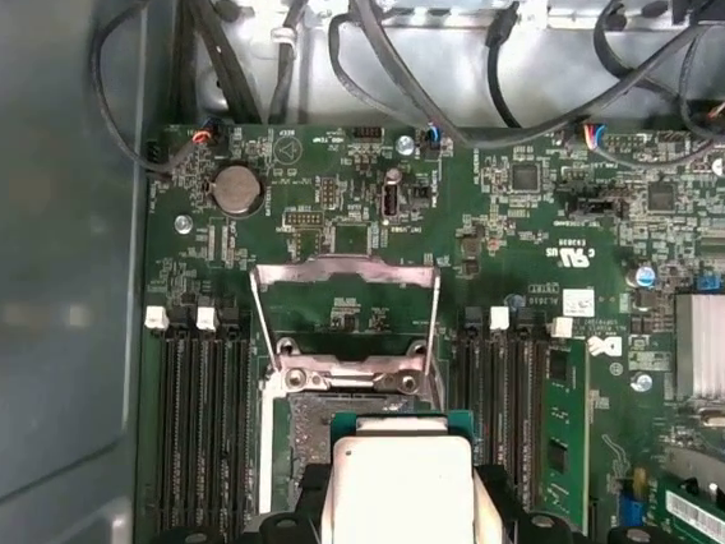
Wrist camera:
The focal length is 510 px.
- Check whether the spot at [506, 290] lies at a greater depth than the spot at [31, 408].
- Yes
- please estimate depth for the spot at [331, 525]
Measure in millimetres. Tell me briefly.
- About 142 millimeters.
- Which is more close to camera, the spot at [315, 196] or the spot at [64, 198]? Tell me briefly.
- The spot at [64, 198] is in front.
